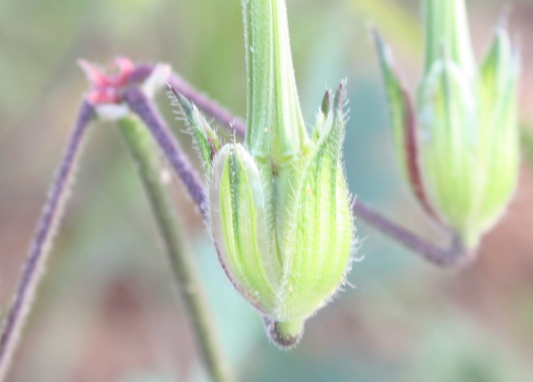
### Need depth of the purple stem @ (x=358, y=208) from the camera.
1.3 inches

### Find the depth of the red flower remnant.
1.3 inches

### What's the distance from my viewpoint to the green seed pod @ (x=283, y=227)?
1.0 inches

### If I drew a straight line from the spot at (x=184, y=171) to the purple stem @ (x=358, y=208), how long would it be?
0.3 inches

